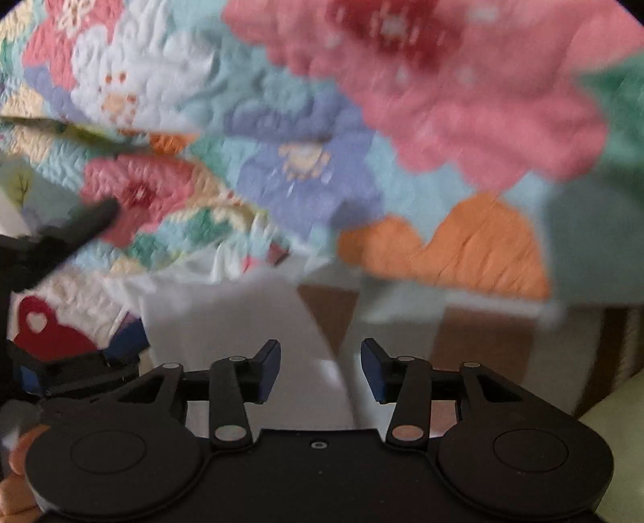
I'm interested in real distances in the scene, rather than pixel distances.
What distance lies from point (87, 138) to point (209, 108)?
0.894ft

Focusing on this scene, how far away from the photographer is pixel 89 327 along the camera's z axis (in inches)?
14.65

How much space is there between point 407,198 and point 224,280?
0.252 m

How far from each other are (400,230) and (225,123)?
0.420ft

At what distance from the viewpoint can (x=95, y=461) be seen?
38 millimetres

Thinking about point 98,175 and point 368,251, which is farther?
point 98,175

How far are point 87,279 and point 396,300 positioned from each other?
437mm

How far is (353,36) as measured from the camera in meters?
0.097

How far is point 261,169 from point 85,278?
0.348 metres

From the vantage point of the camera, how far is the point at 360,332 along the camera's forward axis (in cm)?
18.3

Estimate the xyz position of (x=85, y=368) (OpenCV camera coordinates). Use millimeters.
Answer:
(-134, 52, 126)

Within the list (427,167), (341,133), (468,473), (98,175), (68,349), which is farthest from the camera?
(68,349)

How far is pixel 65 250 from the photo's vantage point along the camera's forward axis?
3.21 inches

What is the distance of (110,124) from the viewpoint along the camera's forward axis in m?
0.179

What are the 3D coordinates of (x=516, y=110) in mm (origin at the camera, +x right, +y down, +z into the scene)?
(70, -60, 76)

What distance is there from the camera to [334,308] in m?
0.205

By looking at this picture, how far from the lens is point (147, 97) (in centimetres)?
15.4

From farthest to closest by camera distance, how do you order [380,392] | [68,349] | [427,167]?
1. [68,349]
2. [427,167]
3. [380,392]

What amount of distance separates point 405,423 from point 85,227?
122 mm

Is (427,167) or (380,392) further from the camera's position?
(427,167)

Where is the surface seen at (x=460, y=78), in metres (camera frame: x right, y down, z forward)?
(0.053, -0.076, 0.086)

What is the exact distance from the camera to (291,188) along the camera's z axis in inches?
7.84

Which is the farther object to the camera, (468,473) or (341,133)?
(341,133)
